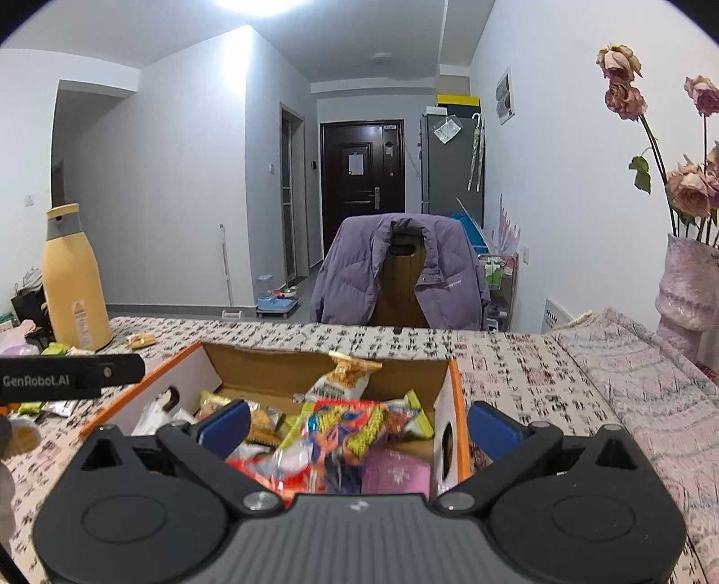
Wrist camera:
From this vantage point, how far off is the red packet at (351, 427)? Answer: 9.0 in
In this image, is the spot at pixel (406, 183) over 290 in away from the camera? Answer: No
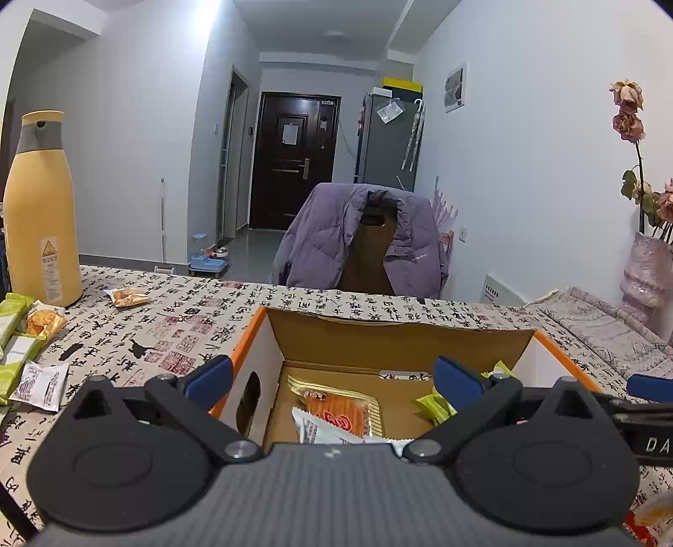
From this vantage point, how far off is the spot at pixel (259, 130)? Answer: 164.5 in
In this image, is the spot at pixel (181, 201) over 70 in away from the camera? Answer: Yes
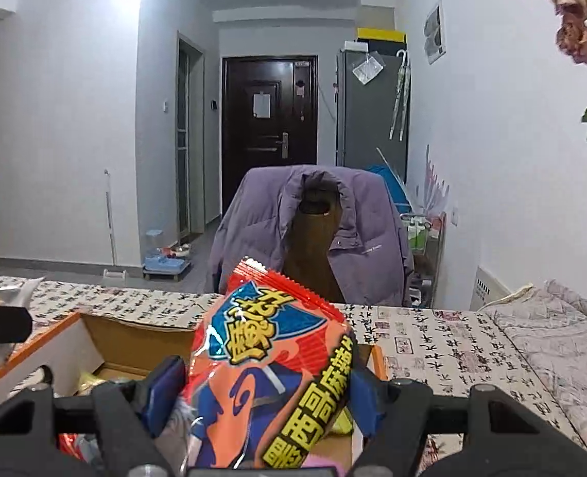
From this vantage point, how far off is the spot at pixel (130, 453)? Answer: 2.2 in
In this image, is the chip bag at (276, 364) over 10 in away from the camera? Answer: No
